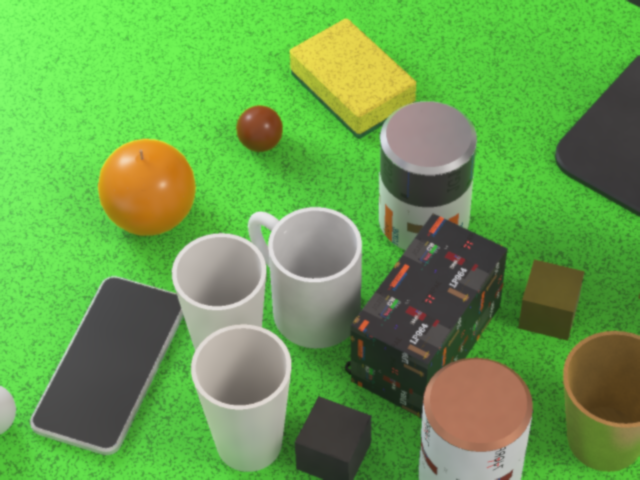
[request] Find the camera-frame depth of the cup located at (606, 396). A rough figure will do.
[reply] Approx. 1.2 metres
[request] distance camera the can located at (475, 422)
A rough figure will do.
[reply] Approx. 1.1 metres
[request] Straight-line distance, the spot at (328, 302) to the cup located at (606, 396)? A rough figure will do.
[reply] Approx. 0.2 metres
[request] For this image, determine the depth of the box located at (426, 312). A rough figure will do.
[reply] Approx. 1.2 metres
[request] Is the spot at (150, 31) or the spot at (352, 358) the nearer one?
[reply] The spot at (352, 358)
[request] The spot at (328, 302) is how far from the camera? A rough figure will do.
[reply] Approx. 1.2 metres
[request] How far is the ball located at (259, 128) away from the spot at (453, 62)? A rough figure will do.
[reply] Approx. 0.2 metres
